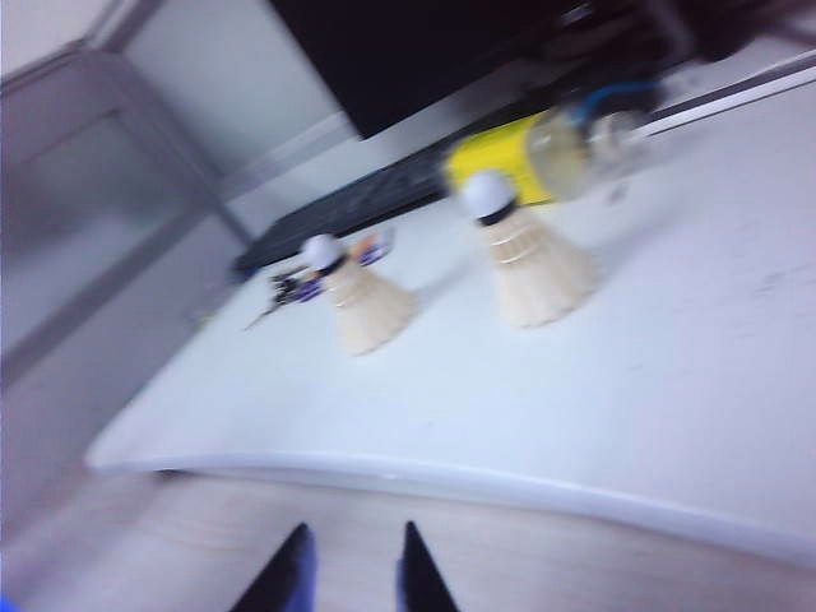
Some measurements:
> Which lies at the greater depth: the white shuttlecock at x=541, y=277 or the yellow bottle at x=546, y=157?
the yellow bottle
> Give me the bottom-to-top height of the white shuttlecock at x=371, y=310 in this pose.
0.079 m
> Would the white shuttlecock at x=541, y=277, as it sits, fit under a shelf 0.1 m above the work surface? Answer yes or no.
yes
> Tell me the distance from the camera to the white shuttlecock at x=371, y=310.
0.412 m
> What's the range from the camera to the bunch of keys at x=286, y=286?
0.636 m
